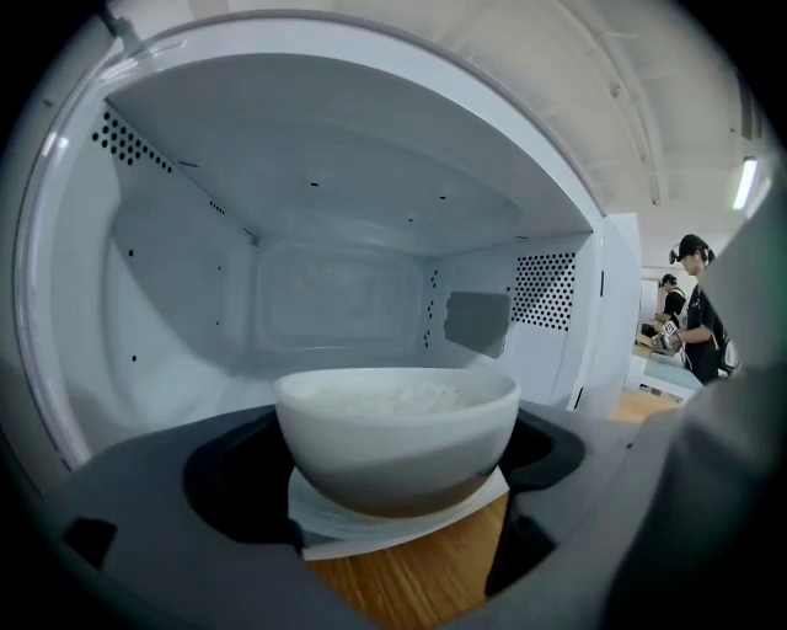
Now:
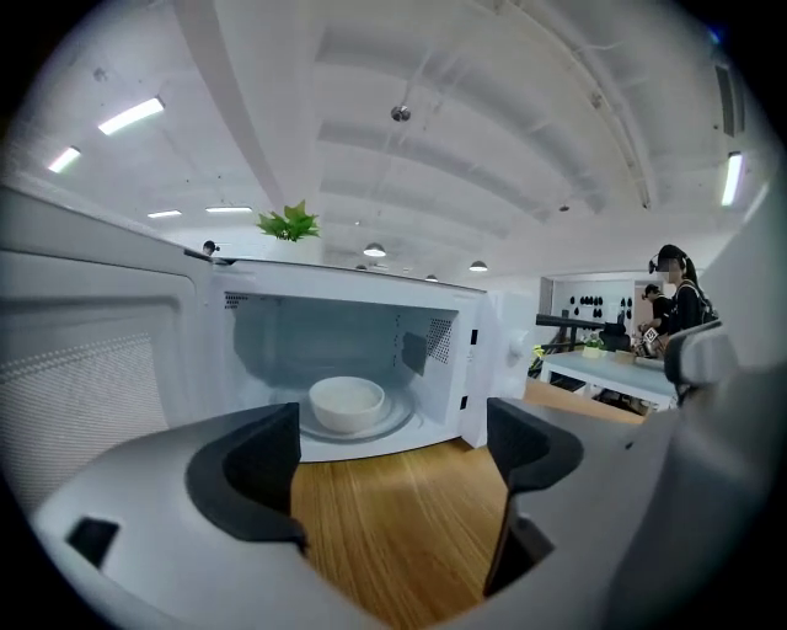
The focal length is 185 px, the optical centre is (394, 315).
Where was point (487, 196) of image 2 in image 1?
hidden
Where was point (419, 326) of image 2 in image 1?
[488, 277]
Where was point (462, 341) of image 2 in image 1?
[595, 288]
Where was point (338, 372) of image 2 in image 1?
[341, 358]
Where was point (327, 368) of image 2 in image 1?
[325, 350]
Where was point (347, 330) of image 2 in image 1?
[358, 291]
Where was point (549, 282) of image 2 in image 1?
hidden
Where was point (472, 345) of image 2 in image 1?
[601, 297]
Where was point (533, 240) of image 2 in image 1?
hidden
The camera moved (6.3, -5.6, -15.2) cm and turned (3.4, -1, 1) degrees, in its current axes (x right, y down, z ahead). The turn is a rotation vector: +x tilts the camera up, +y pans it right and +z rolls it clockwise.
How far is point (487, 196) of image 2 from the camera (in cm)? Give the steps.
Match in image 1: hidden, so can't triangulate
Estimated depth: about 342.8 cm
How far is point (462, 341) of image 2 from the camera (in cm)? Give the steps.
Match in image 1: (595, 288)
Lens distortion: too large to triangulate
Estimated depth: about 25.2 cm
